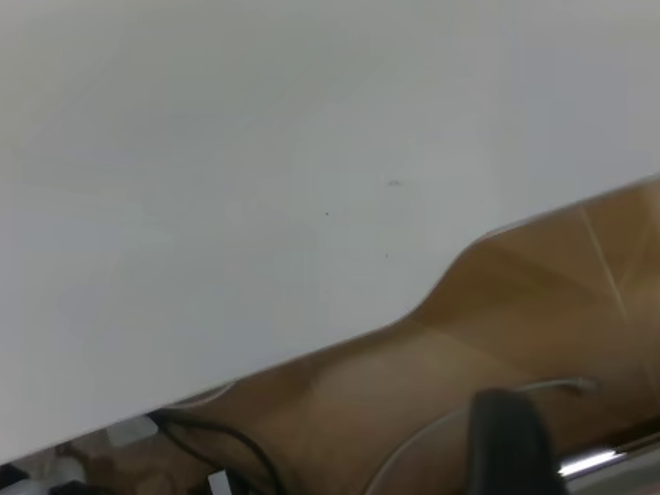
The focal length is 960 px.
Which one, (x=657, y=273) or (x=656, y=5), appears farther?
(x=657, y=273)

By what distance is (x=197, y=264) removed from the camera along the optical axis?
1.432 feet

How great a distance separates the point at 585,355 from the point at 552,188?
821mm

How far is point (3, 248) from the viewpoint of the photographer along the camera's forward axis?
437mm

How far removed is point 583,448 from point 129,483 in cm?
55.8

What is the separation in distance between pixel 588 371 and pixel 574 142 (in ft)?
2.699

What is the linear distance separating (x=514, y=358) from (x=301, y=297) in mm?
829

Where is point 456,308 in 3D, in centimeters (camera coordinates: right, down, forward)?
(16.1, 7.7, 122.8)

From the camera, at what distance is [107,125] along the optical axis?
44.5cm

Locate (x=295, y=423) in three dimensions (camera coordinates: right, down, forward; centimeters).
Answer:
(-4.3, 22.1, 121.2)

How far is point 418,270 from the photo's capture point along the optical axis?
438 millimetres

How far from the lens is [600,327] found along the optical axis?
122.3 centimetres

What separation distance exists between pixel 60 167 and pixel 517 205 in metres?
0.210

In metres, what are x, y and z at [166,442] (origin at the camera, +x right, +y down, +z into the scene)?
(-0.200, 0.238, 1.187)

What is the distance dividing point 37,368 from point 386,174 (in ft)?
0.586

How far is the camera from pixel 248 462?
10.6 centimetres

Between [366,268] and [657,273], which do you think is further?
[657,273]

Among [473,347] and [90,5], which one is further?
[473,347]

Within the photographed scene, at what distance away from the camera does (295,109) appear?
0.447m

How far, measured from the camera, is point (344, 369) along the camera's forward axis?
48.01 inches

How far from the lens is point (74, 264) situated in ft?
1.430
